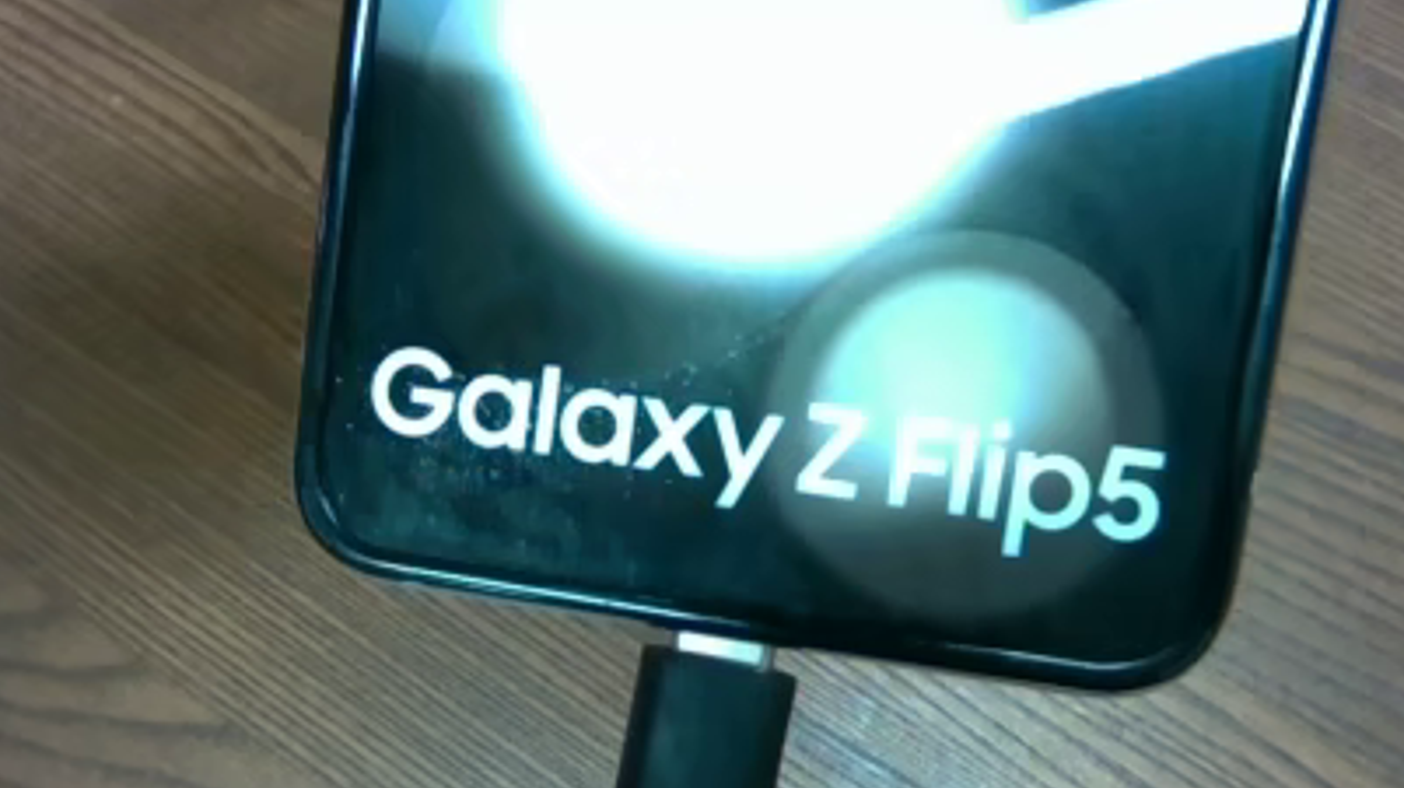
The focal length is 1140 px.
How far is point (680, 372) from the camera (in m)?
0.079
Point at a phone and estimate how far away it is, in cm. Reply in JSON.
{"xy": [814, 208], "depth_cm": 7.7}
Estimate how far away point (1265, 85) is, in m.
0.074
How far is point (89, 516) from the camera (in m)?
0.333
